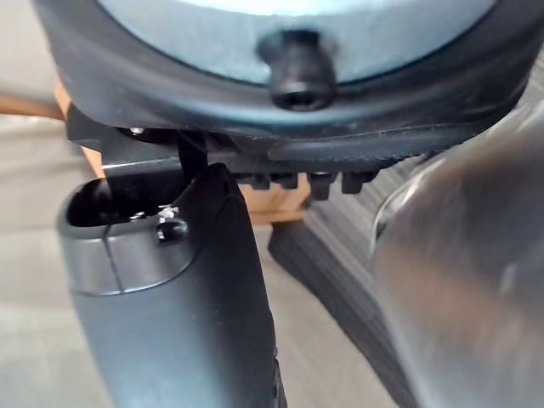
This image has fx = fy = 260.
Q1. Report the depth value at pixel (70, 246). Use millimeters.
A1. It's 53 mm away.

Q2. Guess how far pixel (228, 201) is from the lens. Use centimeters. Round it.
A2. I'd estimate 7 cm.

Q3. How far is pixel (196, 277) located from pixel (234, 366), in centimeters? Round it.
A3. About 3 cm.

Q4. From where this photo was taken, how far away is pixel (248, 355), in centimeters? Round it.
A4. I'd estimate 7 cm.

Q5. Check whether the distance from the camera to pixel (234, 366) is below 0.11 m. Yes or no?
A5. Yes

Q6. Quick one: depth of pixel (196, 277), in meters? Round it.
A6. I'd estimate 0.06 m.

